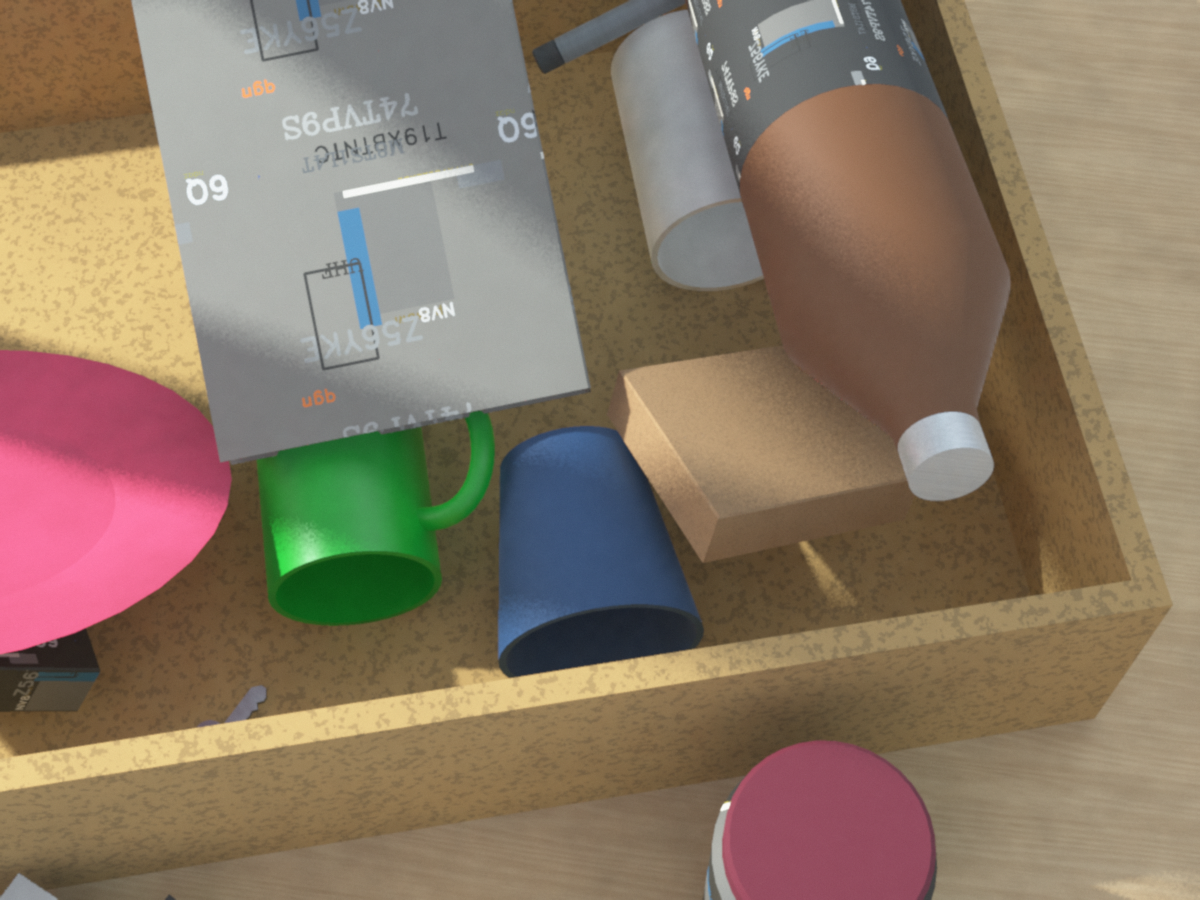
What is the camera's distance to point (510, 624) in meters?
0.703

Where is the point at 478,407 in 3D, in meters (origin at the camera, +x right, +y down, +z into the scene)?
(-0.049, -0.017, 0.719)

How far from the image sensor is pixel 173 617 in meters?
0.773

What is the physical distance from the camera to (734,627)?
2.523 feet

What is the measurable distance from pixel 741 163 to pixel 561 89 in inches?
8.80

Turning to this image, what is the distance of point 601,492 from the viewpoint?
28.20 inches

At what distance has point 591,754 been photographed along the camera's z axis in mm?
685

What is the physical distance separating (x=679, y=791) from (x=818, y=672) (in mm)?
119

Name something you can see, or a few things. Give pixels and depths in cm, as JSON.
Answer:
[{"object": "box", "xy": [756, 452], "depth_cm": 71.2}, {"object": "cup", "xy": [585, 558], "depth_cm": 69.6}]

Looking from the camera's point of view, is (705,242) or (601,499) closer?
(601,499)

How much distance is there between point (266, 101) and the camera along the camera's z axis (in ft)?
2.381

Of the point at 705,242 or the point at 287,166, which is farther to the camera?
the point at 705,242

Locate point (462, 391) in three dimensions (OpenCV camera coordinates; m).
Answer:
(-0.055, -0.024, 0.720)

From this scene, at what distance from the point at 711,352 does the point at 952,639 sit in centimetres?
23.7

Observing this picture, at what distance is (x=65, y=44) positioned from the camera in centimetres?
85.2

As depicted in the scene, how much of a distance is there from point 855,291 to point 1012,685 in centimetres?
17.3

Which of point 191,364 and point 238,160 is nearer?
point 238,160

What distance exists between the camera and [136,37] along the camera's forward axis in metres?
0.856
